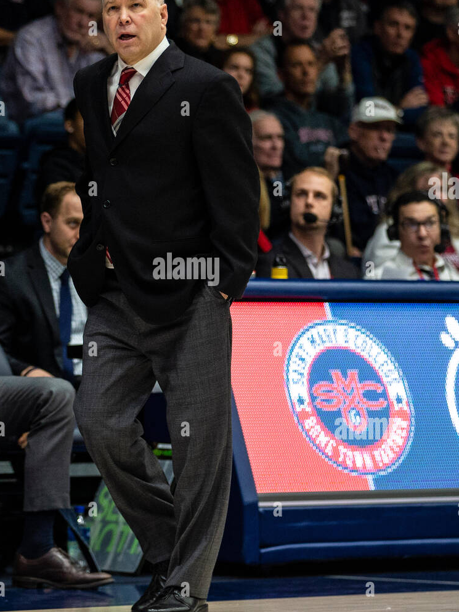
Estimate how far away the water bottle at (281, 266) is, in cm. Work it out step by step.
Opposite edges: (279, 254), (279, 280)
Physical span ≈ 11.0 cm
Apparent span = 280 - 254 = 26 px
Focal length ≈ 2550 px
Depth = focal length * physical span / apparent span = 2550 * 11.0 / 26 = 1078.8 cm
